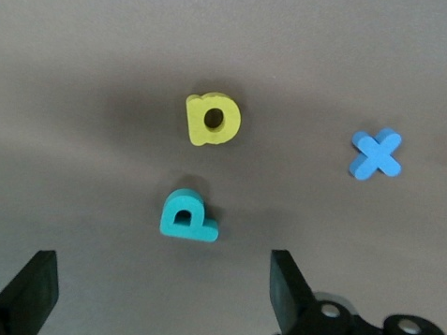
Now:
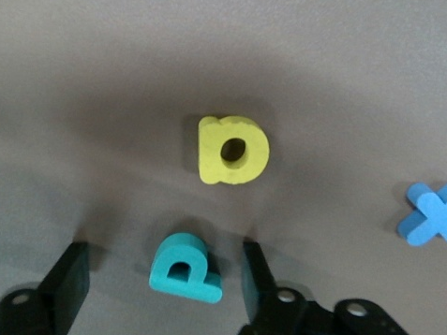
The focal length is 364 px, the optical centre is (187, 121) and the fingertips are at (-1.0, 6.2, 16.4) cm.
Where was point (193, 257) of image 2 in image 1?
[192, 206]
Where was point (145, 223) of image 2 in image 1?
[153, 182]
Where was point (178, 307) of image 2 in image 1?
[184, 247]
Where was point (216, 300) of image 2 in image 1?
[213, 239]
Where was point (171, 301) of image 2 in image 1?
[178, 243]
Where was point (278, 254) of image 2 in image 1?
[259, 198]
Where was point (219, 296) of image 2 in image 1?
[216, 235]
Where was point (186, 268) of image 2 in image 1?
[187, 214]
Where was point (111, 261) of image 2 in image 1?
[129, 217]
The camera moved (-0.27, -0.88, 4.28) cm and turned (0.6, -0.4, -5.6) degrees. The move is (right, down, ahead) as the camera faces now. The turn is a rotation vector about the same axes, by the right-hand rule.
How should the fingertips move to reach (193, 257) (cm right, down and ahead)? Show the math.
In image 1: (192, 206)
Lens distortion: small
With the camera's turn undone = (192, 206) rotated by (-0.6, 0.4, 5.6) degrees = (186, 210)
Parallax in y = 210 - 257 = -47 px
Pixels from centre = 210 - 121 = 89 px
Depth = (focal length * move down - pixels from centre * move ahead) / parallax = (364 * (-0.88) - 89 * 4.28) / (-47) = (-320.32 - 380.92) / (-47) = -701.24 / (-47) = 14.9 cm
Right of the camera = (x - centre x) * depth / focal length = (193 - 187) * 14.9 / 364 = 0.2 cm
Down from the camera = (y - centre y) * depth / focal length = (257 - 121) * 14.9 / 364 = 5.6 cm
From the fingertips = (right, down, depth) - fingertips = (0.2, 5.6, 14.9) - (-1.0, 6.2, 16.4) = (1.2, -0.6, -1.5) cm
Between the fingers? yes
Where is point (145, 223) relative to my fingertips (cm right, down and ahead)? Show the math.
In image 1: (153, 182)
Lens distortion: small
With the camera's turn undone = (153, 182) rotated by (-0.6, 0.4, 5.6) degrees = (150, 182)
Parallax in y = 182 - 223 = -41 px
Pixels from centre = 182 - 121 = 61 px
Depth = (focal length * move down - pixels from centre * move ahead) / parallax = (364 * (-0.88) - 61 * 4.28) / (-41) = (-320.32 - 261.08) / (-41) = -581.4 / (-41) = 14.2 cm
Right of the camera = (x - centre x) * depth / focal length = (145 - 187) * 14.2 / 364 = -1.6 cm
Down from the camera = (y - centre y) * depth / focal length = (223 - 121) * 14.2 / 364 = 4.0 cm
From the fingertips = (right, down, depth) - fingertips = (-1.6, 4.0, 14.2) - (-1.0, 6.2, 16.4) = (-0.6, -2.2, -2.2) cm
Between the fingers? no
